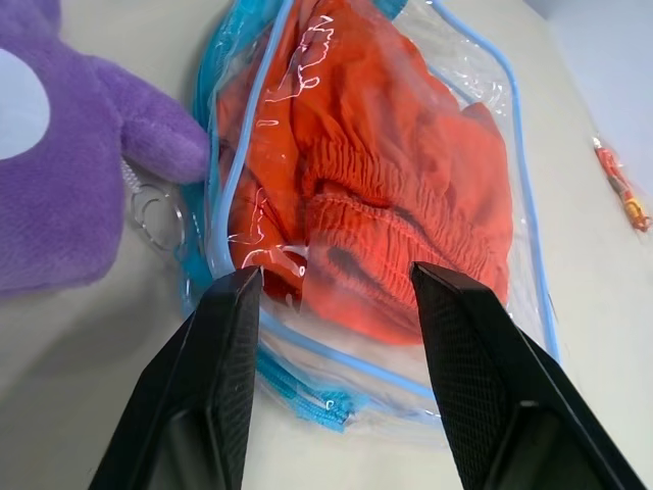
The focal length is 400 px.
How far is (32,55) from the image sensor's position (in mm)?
105

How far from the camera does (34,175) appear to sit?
0.314 feet

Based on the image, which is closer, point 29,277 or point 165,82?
point 29,277

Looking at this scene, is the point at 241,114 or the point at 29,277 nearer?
the point at 29,277

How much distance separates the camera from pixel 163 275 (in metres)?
0.129

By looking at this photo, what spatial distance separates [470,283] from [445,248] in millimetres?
86

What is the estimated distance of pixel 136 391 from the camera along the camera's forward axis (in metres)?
0.063

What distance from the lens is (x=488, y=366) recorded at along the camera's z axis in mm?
65

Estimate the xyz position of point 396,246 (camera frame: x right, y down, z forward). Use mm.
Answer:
(28, 1, 148)

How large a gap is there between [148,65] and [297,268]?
3.96 inches

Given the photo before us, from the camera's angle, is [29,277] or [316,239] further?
[316,239]

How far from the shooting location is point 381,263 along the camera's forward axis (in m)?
0.143

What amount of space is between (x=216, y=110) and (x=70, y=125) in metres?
0.053

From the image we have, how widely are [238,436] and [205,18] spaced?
0.183 m

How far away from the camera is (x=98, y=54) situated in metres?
0.148

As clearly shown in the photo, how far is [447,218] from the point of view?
0.562 feet

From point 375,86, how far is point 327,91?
2.5 cm

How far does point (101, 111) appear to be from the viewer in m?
0.116

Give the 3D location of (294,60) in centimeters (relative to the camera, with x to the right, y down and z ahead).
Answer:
(-1.1, -7.7, 16.9)

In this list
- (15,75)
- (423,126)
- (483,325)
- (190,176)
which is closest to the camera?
(483,325)

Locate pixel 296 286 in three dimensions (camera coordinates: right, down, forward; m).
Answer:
(-0.008, 0.014, 0.138)

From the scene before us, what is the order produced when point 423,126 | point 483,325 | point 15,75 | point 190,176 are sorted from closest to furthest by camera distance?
point 483,325
point 15,75
point 190,176
point 423,126

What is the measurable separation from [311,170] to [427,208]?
0.167ft
